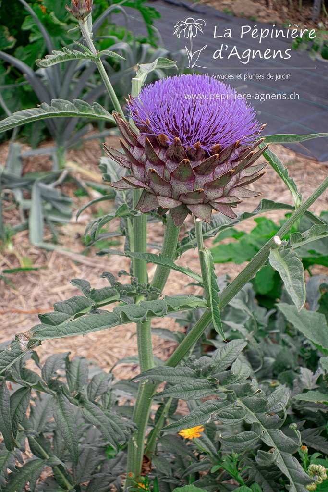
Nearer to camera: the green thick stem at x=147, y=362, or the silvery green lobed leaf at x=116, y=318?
the silvery green lobed leaf
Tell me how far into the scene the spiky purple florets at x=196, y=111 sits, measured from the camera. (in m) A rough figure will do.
0.64 m
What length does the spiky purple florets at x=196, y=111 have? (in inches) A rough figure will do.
5 in
